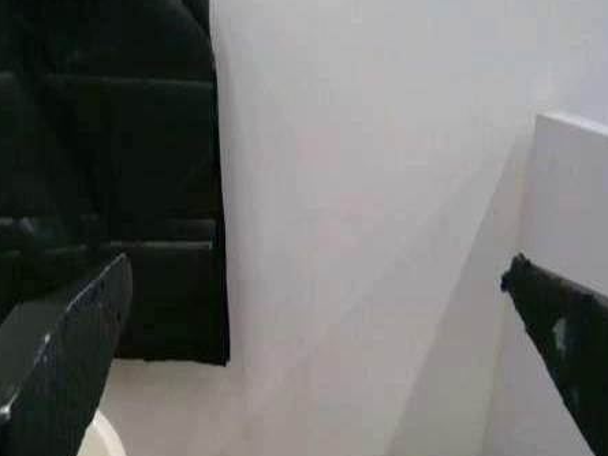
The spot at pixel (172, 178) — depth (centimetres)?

Approximately 43 cm.

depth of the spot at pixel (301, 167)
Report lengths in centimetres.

46 cm from the camera.

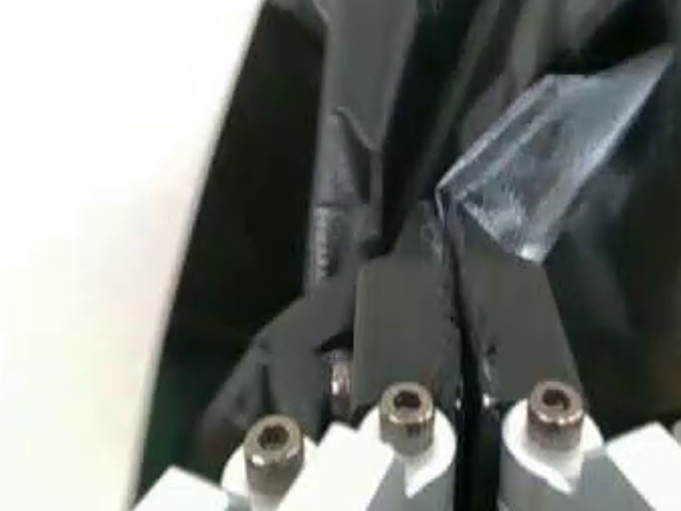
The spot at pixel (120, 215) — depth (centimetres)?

Approximately 30 cm.

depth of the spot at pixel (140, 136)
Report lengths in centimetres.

29 cm from the camera.

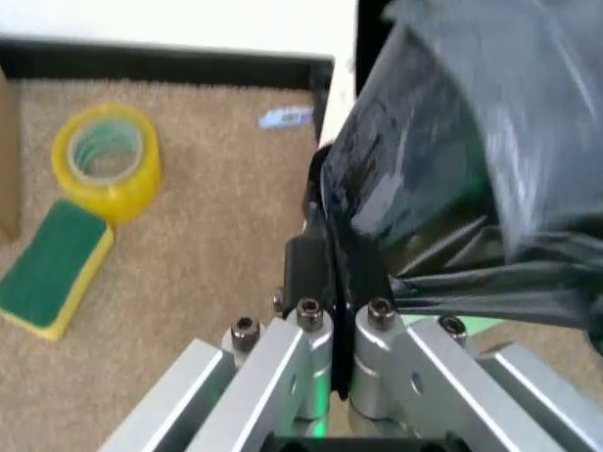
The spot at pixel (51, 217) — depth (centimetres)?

Approximately 34 cm.

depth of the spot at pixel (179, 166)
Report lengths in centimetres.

42 cm from the camera.

